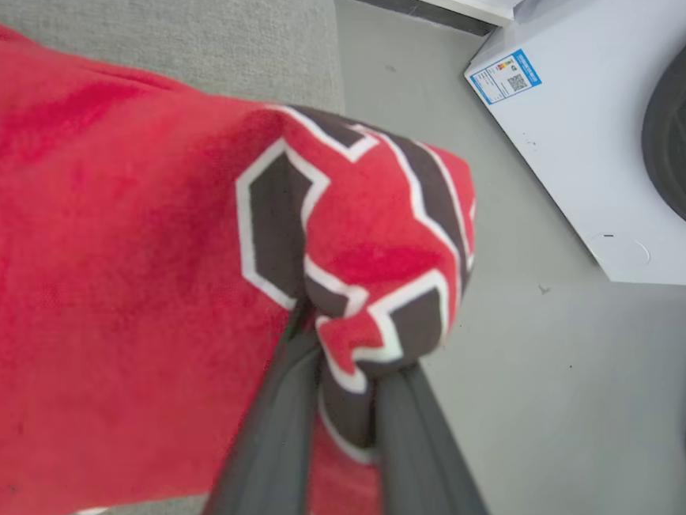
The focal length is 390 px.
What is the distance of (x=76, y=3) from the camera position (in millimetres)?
134

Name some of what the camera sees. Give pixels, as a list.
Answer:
- garment [71,256]

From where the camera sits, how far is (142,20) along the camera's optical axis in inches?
5.76

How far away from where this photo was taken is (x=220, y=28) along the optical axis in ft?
0.54

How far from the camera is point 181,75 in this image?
157 mm

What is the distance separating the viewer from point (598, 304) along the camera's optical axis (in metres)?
0.80

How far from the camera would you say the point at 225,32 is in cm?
16.4

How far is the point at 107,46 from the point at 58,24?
0.054ft

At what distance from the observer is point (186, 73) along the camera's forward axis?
155 mm

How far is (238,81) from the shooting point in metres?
0.17

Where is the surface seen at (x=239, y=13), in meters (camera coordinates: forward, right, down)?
(0.168, -0.046, -0.109)

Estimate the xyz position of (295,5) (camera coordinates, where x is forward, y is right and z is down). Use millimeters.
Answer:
(185, -23, -123)
